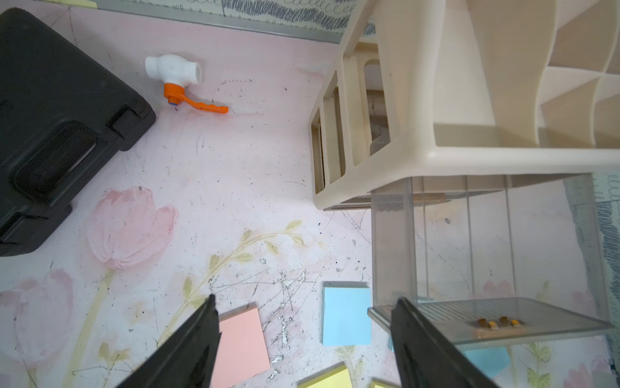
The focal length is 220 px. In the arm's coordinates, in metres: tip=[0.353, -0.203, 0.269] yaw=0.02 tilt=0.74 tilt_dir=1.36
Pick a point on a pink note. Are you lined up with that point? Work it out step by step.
Pink note: pixel (241, 339)
Going straight down, the gripper lands at: (271, 266)
Offset right in the image ≈ -0.038 m
Offset up in the image ≈ -0.088 m
Image right, in the arm's axes = (cos(yaw), sin(yaw)) = (cos(0.02), sin(0.02)) = (1.000, 0.020)
Image up, in the arm's axes = (-sin(yaw), cos(yaw)) = (-0.020, 1.000)
Move = offset right × image right + offset up × image up = -0.038 × (1.000, 0.020) + (-0.088) × (-0.020, 1.000) = (-0.036, -0.089) m
Goal = tip + move = (0.353, -0.203) + (-0.036, -0.089) = (0.317, -0.292) m
Length of the move = √((-0.036)² + (-0.089)²) = 0.096 m
Lined up (within 0.02 m)? 0.096 ≥ 0.02, so no
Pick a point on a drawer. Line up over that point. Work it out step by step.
Drawer: pixel (486, 315)
Going straight down, the gripper lands at: (271, 266)
Offset right in the image ≈ 0.170 m
Offset up in the image ≈ -0.026 m
Image right, in the arm's axes = (cos(yaw), sin(yaw)) = (cos(0.02), sin(0.02)) = (1.000, 0.020)
Image up, in the arm's axes = (-sin(yaw), cos(yaw)) = (-0.020, 1.000)
Move = offset right × image right + offset up × image up = 0.170 × (1.000, 0.020) + (-0.026) × (-0.020, 1.000) = (0.171, -0.023) m
Goal = tip + move = (0.353, -0.203) + (0.171, -0.023) = (0.524, -0.226) m
Length of the move = √(0.171² + (-0.023)²) = 0.173 m
Lined up before moving (within 0.02 m)? 0.173 ≥ 0.02, so no
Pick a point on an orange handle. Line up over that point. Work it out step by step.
Orange handle: pixel (205, 106)
Going straight down, the gripper lands at: (271, 266)
Offset right in the image ≈ -0.112 m
Offset up in the image ≈ 0.227 m
Image right, in the arm's axes = (cos(yaw), sin(yaw)) = (cos(0.02), sin(0.02)) = (1.000, 0.020)
Image up, in the arm's axes = (-sin(yaw), cos(yaw)) = (-0.020, 1.000)
Move = offset right × image right + offset up × image up = -0.112 × (1.000, 0.020) + 0.227 × (-0.020, 1.000) = (-0.117, 0.225) m
Goal = tip + move = (0.353, -0.203) + (-0.117, 0.225) = (0.236, 0.022) m
Length of the move = √((-0.117)² + 0.225²) = 0.254 m
Lined up before moving (within 0.02 m)? 0.254 ≥ 0.02, so no
